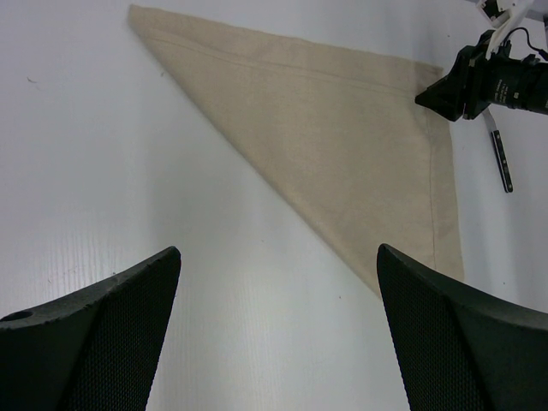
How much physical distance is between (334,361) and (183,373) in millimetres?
194

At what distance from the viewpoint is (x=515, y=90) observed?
0.423m

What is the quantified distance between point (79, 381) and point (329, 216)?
399 millimetres

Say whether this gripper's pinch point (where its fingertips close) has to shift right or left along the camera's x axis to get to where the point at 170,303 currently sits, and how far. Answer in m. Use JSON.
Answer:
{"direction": "left", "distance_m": 0.043}

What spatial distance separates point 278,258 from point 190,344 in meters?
0.143

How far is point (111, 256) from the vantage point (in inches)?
13.96

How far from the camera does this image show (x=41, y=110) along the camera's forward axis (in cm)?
34.2

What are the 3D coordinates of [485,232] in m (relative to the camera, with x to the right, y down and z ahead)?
(0.358, 0.044, 0.575)

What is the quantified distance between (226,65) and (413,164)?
0.318 m

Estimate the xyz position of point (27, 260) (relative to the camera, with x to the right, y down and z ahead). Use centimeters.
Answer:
(-24.7, 5.3, 32.7)

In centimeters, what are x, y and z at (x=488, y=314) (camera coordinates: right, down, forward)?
(4.7, 2.4, 7.4)

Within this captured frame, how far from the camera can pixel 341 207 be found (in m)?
0.465

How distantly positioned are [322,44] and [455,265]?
0.403m

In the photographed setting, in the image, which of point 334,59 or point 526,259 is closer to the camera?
point 334,59

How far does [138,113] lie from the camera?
0.377 m

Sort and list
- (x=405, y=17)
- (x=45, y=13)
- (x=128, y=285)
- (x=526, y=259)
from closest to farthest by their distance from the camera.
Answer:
(x=128, y=285) → (x=45, y=13) → (x=405, y=17) → (x=526, y=259)

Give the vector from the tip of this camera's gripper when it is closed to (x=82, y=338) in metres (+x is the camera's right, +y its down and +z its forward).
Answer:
(-0.044, 0.012, -0.073)

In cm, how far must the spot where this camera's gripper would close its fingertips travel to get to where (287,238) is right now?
28.5

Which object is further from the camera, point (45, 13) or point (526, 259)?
point (526, 259)

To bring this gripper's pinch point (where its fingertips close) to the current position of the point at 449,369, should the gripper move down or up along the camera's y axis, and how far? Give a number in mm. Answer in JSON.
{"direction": "down", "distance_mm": 23}

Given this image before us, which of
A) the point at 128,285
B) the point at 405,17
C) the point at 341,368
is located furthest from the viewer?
the point at 405,17

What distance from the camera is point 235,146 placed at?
16.38 inches

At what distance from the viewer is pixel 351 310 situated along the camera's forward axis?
45.9 centimetres

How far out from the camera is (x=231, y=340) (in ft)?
1.292

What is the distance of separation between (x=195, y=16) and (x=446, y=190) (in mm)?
453

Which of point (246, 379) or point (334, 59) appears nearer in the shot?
point (246, 379)

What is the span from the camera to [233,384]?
390 mm
